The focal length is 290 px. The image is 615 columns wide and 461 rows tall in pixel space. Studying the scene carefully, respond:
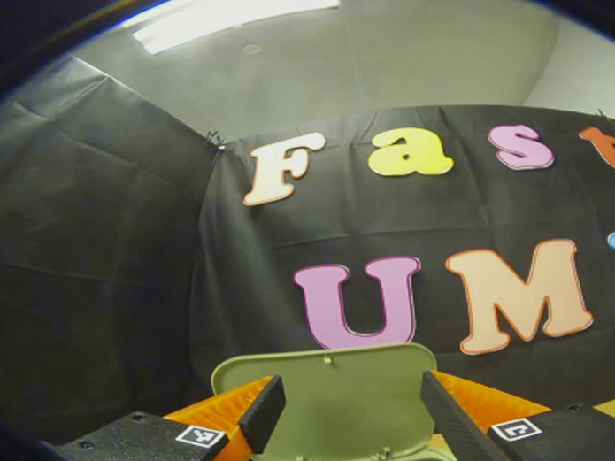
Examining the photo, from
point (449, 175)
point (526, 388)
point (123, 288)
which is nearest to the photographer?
point (526, 388)

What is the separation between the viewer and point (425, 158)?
0.771 meters

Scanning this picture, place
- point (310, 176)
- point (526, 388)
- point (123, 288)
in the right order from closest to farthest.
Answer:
1. point (526, 388)
2. point (123, 288)
3. point (310, 176)

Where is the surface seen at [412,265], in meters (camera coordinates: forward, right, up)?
(0.615, 0.245, -0.089)

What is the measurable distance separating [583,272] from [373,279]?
1.806ft

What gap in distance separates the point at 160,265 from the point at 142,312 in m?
0.169

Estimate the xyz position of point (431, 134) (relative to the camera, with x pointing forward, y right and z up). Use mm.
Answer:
(817, 393, 375)

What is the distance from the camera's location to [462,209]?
0.640m

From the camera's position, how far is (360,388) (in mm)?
199

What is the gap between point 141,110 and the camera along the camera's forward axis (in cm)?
76.4

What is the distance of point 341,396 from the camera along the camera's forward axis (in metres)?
0.198

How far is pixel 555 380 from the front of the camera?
36.3 centimetres

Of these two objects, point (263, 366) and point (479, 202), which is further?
point (479, 202)

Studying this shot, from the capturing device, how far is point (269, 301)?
2.394 feet

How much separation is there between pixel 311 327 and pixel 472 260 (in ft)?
1.433

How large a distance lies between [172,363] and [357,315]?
53.9cm

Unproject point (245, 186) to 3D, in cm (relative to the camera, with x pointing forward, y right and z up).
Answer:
(99.4, -22.7, 18.5)

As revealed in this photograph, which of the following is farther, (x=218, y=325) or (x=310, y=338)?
(x=218, y=325)

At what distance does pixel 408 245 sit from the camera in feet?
2.117

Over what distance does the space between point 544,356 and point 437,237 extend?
1.419ft

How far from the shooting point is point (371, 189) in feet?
2.547

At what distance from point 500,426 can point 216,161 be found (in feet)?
4.137

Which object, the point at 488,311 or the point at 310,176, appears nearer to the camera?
the point at 488,311
